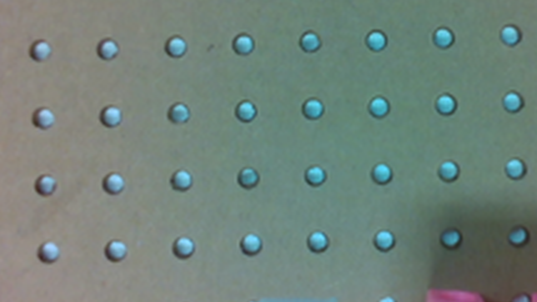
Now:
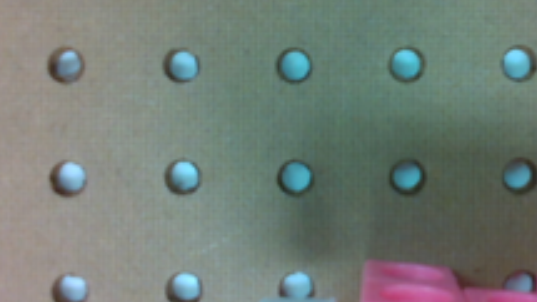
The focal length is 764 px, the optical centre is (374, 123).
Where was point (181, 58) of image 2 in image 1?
[314, 171]
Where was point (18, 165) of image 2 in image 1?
[221, 238]
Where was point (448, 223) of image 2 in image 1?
[476, 266]
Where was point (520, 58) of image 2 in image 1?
[516, 165]
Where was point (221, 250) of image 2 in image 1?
[341, 285]
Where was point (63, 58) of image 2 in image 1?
[244, 173]
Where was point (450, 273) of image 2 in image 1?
[479, 296]
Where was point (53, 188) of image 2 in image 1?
[242, 250]
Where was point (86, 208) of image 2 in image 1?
[261, 262]
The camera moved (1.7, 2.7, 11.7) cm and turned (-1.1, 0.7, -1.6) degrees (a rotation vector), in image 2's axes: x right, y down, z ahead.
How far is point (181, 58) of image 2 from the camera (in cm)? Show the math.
Match in image 1: (314, 171)
Lens distortion: small
Without the rotation = (314, 171) rotated by (1.1, -0.7, 1.6) degrees = (304, 155)
Shift in x = 304 - 181 = 123 px
Pixels from centre = 304 - 374 = -70 px
Depth = (focal length * move right - pixels from centre * move ahead) / shift = (764 * 1.7 - (-70) * 11.7) / 123 = (1298.8 - (-819)) / 123 = 2117.8 / 123 = 17.2 cm
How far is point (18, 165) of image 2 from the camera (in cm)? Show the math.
Match in image 1: (221, 238)
Lens distortion: small
Without the rotation = (221, 238) rotated by (1.1, -0.7, 1.6) degrees = (209, 219)
Shift in x = 209 - 18 = 191 px
Pixels from centre = 209 - 374 = -165 px
Depth = (focal length * move right - pixels from centre * move ahead) / shift = (764 * 1.7 - (-165) * 11.7) / 191 = (1298.8 - (-1930.5)) / 191 = 3229.3 / 191 = 16.9 cm
